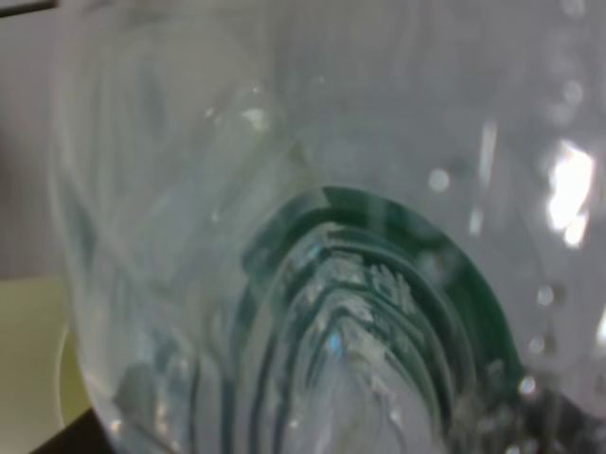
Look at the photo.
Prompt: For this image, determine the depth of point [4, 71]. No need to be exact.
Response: About 31 centimeters.

